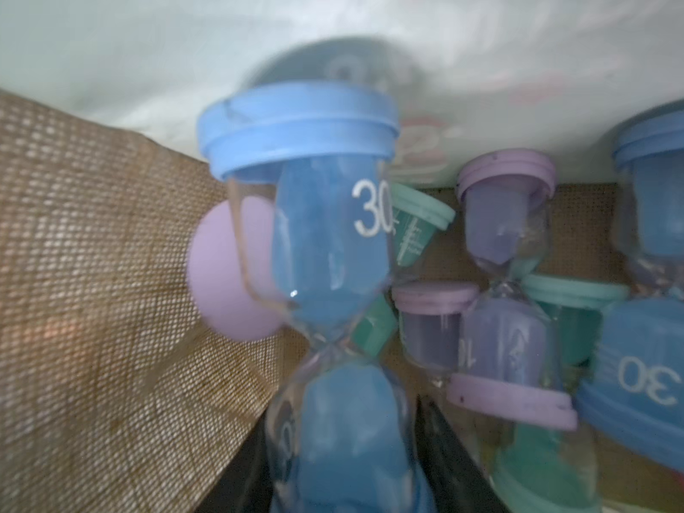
Point 541,56 is less than 3 cm from camera, true? Answer yes or no.
No

So how far away from us is point 63,24 in this picture?
4.2 cm

Find the depth of point 88,319.
7.5 cm

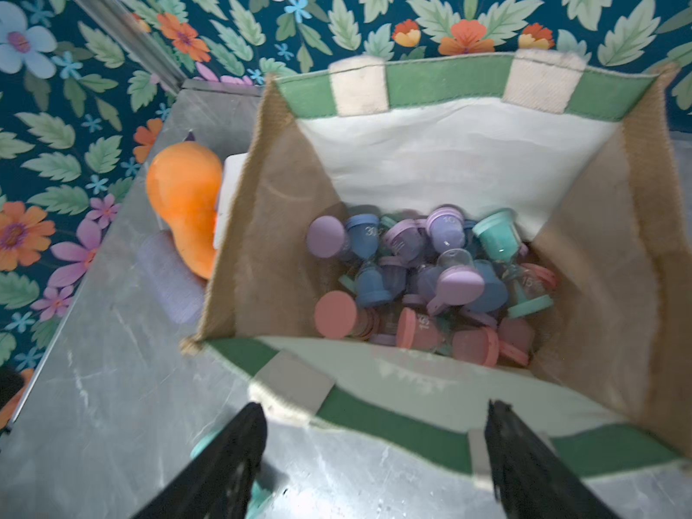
Point 440,337 is less than 50 cm from camera, true? Answer yes or no.
Yes

So how far away from us is point 353,73 in this picture?
18.7 cm

Find the depth of point 56,58.
49.7 cm

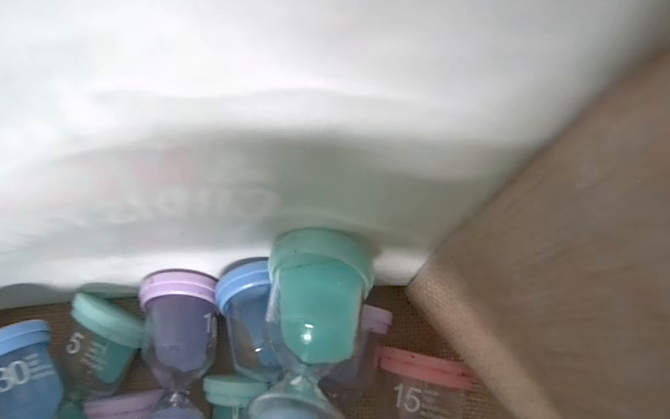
Point 42,170 is less than 3.7 cm from camera, true? Answer yes or no.
No

So how far away from us is point 326,353 in this picture?
15.7 cm

Find the depth of point 366,2.
6.1 cm

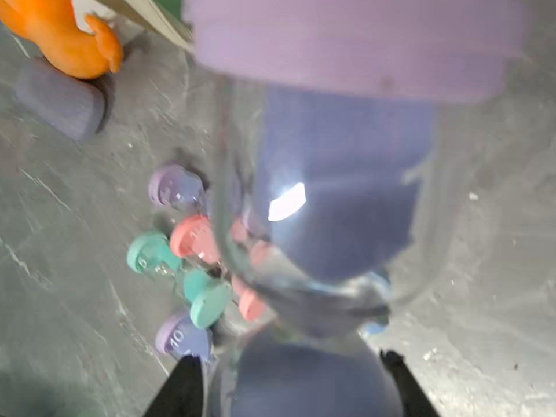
Point 522,380 is less than 20 cm from camera, true? Answer yes or no.
No

So how far away from us is point 177,191 in this picture?
37.7 cm

Find the depth of point 90,86.
43.5 cm

